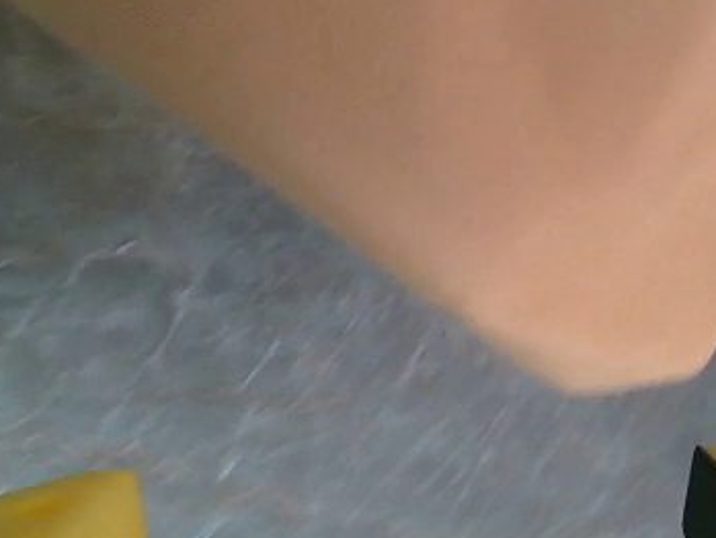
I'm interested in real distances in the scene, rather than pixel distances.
Going straight from the spot at (x=540, y=313) to the spot at (x=76, y=440) covers 8.4cm.
By my estimate, the spot at (x=327, y=534) is 21.1cm from the camera.
From where the picture was taken, the spot at (x=76, y=440) is about 14.4cm away.
Between the spot at (x=540, y=313) and the spot at (x=249, y=510), the one that lies farther from the camera is the spot at (x=249, y=510).
Straight-line distance, the spot at (x=156, y=134) to the spot at (x=454, y=385): 11.5cm.
The real-world distance between the spot at (x=554, y=444) and the spot at (x=249, y=510) is approximately 12.0cm.
